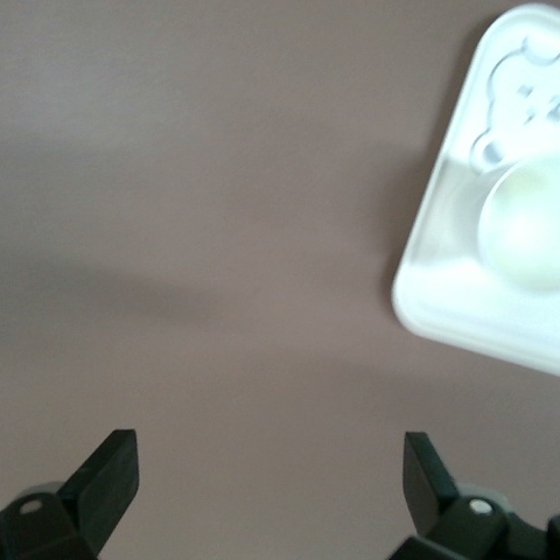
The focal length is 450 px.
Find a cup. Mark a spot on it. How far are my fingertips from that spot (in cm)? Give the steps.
Where the fingertips would meet: at (270, 456), depth ≈ 16.4 cm
Cup: at (547, 228), depth ≈ 31.4 cm
Ahead = object depth - fingertip depth = 31.4 - 16.4 = 15.0 cm
Right of the fingertips ≈ 18.4 cm
Down from the fingertips ≈ -10.2 cm
Straight-line distance = √(ahead² + right² + down²) = √(15.0² + 18.4² + (-10.2)²) = 25.8 cm
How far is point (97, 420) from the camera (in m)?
0.334
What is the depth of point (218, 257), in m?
0.313
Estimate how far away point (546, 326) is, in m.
0.330
